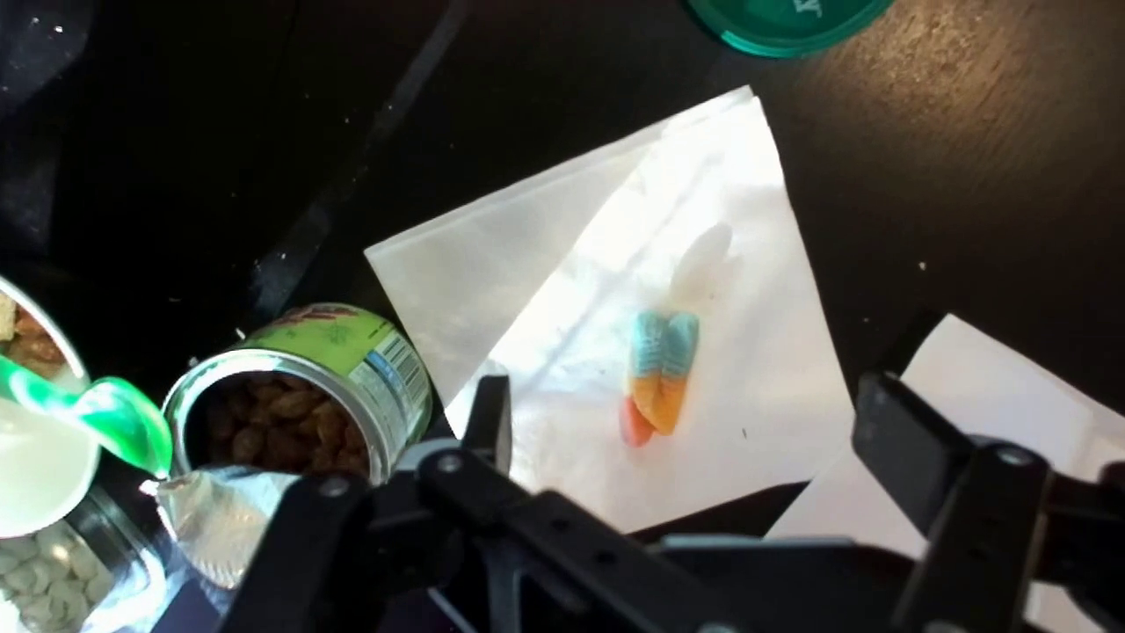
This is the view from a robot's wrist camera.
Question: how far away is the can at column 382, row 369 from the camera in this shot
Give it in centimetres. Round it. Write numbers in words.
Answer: Twenty-five centimetres

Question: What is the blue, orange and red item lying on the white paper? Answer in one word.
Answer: Candy

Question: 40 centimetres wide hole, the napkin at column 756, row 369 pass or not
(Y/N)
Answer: Y

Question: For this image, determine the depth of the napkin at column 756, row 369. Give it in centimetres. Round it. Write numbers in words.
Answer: Twenty-eight centimetres

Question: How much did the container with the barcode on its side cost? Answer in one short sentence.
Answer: I can't tell its price from the photo.

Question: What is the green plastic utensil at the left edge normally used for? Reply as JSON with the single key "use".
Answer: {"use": "scooping food"}

